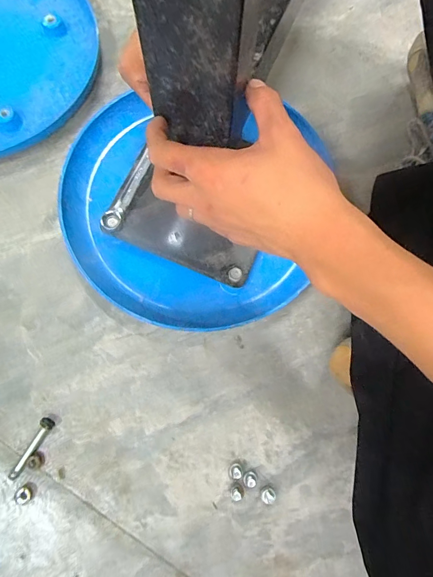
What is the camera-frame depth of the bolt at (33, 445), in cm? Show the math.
Edge pixels: (51, 418), (8, 478)
Actual size parallel to the image plane ≈ 7.0 cm
Size in pixels = √((51 - 8)² + (478 - 418)²) = 74 px
Focal length ≈ 350 px
Depth = focal length · actual size / size in pixels = 350 · 7.0 / 74 = 33.1 cm
